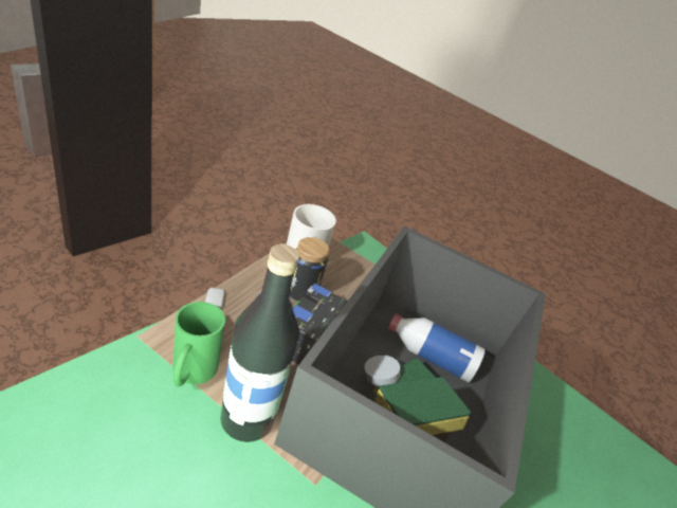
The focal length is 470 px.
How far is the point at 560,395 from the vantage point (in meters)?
0.837

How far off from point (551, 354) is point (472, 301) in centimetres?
167.0

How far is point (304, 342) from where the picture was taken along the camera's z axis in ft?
2.341

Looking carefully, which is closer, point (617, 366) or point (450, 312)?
point (450, 312)

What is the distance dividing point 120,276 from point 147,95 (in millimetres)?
743

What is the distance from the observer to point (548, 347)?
2.273 m

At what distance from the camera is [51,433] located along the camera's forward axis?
0.575 meters

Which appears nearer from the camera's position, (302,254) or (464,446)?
(464,446)

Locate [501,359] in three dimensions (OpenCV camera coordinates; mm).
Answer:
(278, 179, 792)

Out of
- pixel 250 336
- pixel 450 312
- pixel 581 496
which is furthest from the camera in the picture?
pixel 450 312

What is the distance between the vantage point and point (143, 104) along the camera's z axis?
1794mm

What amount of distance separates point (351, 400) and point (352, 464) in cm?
11.2

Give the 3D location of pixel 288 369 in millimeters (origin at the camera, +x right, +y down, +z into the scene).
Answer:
(-61, 140, 565)

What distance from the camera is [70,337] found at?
1673 millimetres

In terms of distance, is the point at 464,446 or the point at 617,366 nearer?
the point at 464,446

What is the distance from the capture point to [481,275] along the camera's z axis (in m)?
0.793

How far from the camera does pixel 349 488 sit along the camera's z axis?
0.605 meters

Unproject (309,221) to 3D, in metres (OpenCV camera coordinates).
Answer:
(-0.060, -0.066, 0.954)

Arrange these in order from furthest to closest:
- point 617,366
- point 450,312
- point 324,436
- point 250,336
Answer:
point 617,366
point 450,312
point 324,436
point 250,336

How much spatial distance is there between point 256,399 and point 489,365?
0.467 metres

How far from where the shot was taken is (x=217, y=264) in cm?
215.5

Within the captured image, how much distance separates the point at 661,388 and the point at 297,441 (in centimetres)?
233.0

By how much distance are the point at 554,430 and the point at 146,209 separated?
6.135ft
